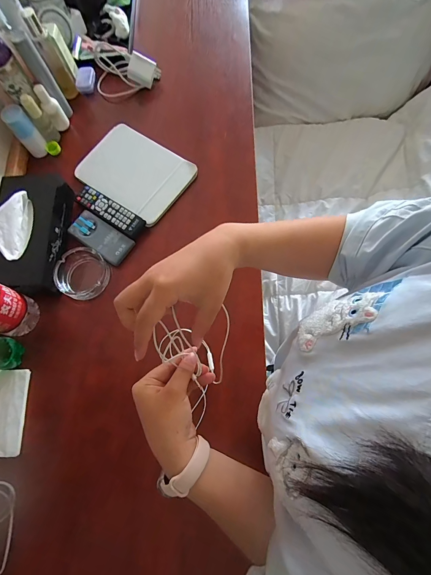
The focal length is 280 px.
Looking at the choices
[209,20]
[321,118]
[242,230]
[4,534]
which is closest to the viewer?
[242,230]

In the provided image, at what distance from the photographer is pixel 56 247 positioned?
594 millimetres

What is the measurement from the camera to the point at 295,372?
263 millimetres

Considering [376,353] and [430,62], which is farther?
[430,62]

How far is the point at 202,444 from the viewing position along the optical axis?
0.269 meters

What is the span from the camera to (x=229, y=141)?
718 millimetres

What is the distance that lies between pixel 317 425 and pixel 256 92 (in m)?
1.200

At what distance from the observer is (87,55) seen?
0.824 m

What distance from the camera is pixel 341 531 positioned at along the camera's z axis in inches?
5.94

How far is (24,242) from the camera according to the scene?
587mm

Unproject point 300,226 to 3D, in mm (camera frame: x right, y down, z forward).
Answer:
(94, -61, 322)

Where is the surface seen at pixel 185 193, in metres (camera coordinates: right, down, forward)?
(-0.070, -0.203, 0.676)

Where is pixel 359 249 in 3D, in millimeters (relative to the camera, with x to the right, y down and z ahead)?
(153, -36, 308)

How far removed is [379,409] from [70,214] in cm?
70.1

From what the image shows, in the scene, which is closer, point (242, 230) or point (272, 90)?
point (242, 230)

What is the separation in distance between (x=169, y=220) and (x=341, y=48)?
0.889 m

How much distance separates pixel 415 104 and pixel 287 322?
2.750 feet

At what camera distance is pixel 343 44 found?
1.034m

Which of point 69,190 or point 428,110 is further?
point 428,110

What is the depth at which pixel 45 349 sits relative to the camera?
0.554 meters

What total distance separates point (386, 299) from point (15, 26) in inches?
35.84

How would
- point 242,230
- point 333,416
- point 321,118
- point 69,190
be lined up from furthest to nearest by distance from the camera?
point 321,118 > point 69,190 > point 242,230 > point 333,416

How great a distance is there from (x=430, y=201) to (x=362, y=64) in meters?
1.035
